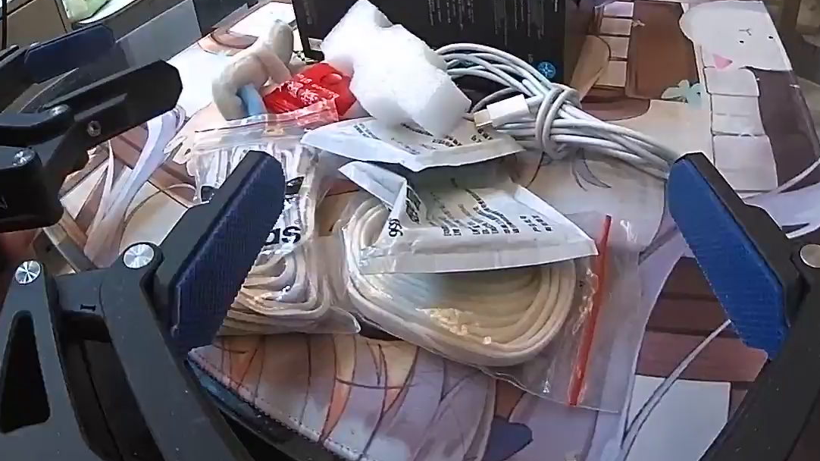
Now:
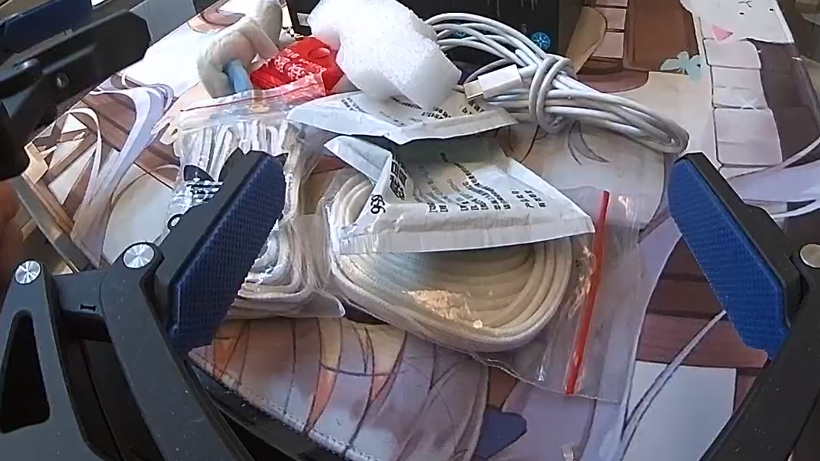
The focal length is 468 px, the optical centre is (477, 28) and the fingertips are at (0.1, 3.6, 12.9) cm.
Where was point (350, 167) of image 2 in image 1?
[364, 191]
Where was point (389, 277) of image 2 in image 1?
[403, 295]
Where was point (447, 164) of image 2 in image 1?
[457, 190]
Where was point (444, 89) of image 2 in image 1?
[454, 117]
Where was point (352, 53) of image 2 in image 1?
[366, 81]
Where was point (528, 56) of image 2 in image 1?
[535, 86]
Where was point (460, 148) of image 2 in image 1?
[470, 175]
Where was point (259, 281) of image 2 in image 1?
[277, 299]
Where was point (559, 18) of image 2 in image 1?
[564, 48]
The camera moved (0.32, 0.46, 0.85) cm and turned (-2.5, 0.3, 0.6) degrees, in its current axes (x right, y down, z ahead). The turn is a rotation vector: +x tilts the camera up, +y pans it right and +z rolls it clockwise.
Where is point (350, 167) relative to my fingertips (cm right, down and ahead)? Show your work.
In image 1: (364, 191)
Lens distortion: small
Without the rotation = (364, 191) rotated by (2.5, -0.3, -0.6) degrees = (365, 170)
Shift in x = 365 - 350 = 15 px
Pixels from centre = 365 - 477 = -112 px
Depth = (focal length * move right - pixels from centre * move ahead) / shift = (468 * 0.32 - (-112) * 0.85) / 15 = (149.76 - (-95.2)) / 15 = 244.96 / 15 = 16.3 cm
Right of the camera: about -4.7 cm
Down from the camera: about 5.1 cm
Offset = (right, down, depth) - fingertips = (-4.7, 5.1, 16.3) - (0.1, 3.6, 12.9) = (-4.8, 1.5, 3.4) cm
Is that point where the fingertips would close? no
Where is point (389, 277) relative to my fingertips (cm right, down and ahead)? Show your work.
In image 1: (403, 295)
Lens distortion: noticeable, but triangulation still works here
Without the rotation = (403, 295) rotated by (2.5, -0.3, -0.6) degrees = (405, 270)
Shift in x = 405 - 389 = 16 px
Pixels from centre = 405 - 477 = -72 px
Depth = (focal length * move right - pixels from centre * move ahead) / shift = (468 * 0.32 - (-72) * 0.85) / 16 = (149.76 - (-61.2)) / 16 = 210.96 / 16 = 13.2 cm
Right of the camera: about -2.8 cm
Down from the camera: about 7.9 cm
Offset = (right, down, depth) - fingertips = (-2.8, 7.9, 13.2) - (0.1, 3.6, 12.9) = (-2.9, 4.3, 0.3) cm
Is that point where the fingertips would close? no
